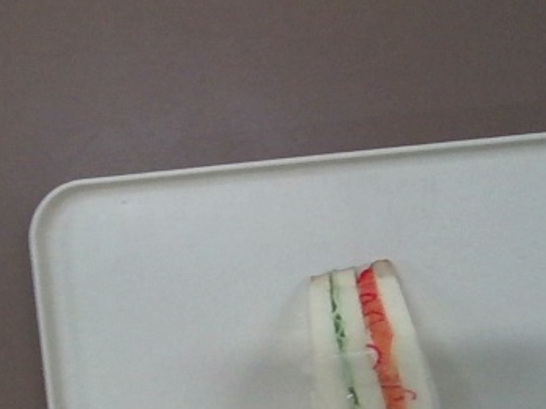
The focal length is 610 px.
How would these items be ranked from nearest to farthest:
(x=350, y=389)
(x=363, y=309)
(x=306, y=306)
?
(x=350, y=389)
(x=363, y=309)
(x=306, y=306)

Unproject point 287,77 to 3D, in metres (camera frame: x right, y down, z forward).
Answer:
(0.008, -0.071, 0.356)

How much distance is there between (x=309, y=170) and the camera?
0.35 meters

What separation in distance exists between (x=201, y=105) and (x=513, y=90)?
0.17 metres

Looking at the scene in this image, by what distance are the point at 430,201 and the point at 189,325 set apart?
15.4cm

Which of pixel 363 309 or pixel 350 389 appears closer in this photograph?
pixel 350 389

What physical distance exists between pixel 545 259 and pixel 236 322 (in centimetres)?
17.6

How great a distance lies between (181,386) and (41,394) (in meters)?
0.09

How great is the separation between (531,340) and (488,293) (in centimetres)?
3.5

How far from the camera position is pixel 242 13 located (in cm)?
36.0

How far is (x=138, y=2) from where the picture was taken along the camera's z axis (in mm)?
364

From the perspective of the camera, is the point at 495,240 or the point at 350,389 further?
the point at 495,240

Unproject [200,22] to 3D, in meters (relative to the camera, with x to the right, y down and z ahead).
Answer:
(-0.042, -0.103, 0.361)

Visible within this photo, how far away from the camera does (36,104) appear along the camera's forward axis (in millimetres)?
364

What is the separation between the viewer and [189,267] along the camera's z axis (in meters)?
0.35

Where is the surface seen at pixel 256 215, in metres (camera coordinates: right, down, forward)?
(-0.010, 0.007, 0.351)

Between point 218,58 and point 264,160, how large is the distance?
0.06 m

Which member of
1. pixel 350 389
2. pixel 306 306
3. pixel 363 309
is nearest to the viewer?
pixel 350 389

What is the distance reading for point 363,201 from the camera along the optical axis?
348 mm

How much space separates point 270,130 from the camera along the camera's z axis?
0.35 meters

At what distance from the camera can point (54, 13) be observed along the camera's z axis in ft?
1.20

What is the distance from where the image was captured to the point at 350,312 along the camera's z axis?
1.061ft

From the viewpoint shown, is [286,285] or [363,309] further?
[286,285]
